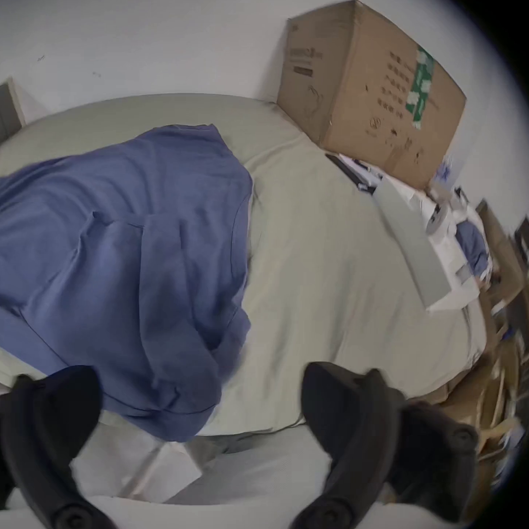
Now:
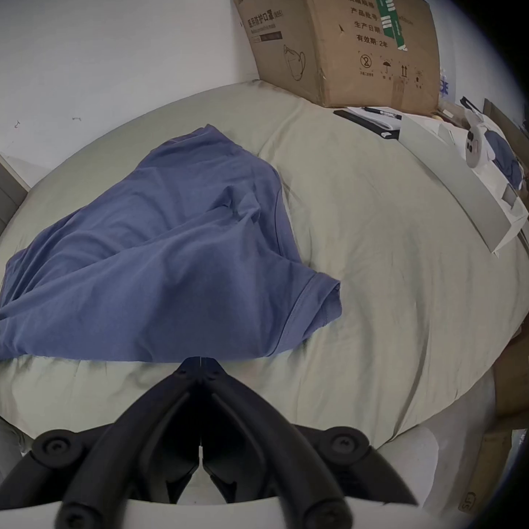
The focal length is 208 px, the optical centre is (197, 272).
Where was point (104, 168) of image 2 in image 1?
[105, 128]
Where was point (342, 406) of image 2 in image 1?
[253, 376]
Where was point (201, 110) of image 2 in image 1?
[211, 110]
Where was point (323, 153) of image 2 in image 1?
[299, 181]
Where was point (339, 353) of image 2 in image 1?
[258, 330]
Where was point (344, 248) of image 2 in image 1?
[285, 255]
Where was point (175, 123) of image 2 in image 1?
[183, 112]
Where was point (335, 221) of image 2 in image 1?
[286, 233]
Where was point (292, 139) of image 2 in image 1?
[277, 162]
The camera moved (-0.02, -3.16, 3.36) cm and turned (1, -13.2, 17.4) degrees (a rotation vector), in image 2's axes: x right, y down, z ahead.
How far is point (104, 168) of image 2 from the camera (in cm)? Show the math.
Match in image 1: (105, 128)
Lens distortion: too large to triangulate
Depth ≈ 49.4 cm
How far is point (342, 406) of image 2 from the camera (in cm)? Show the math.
Match in image 1: (253, 376)
Lens distortion: too large to triangulate
Depth ≈ 11.1 cm
